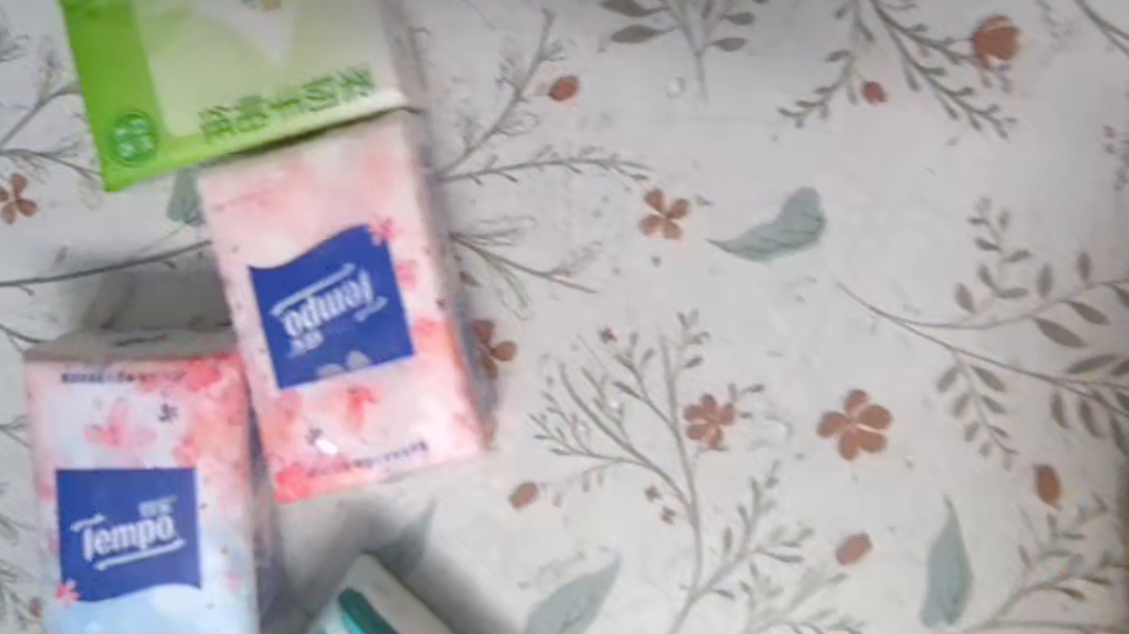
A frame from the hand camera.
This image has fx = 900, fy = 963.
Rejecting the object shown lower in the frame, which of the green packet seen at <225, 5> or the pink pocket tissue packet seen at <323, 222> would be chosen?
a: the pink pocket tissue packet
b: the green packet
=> b: the green packet
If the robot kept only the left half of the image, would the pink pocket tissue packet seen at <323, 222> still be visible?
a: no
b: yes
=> b: yes
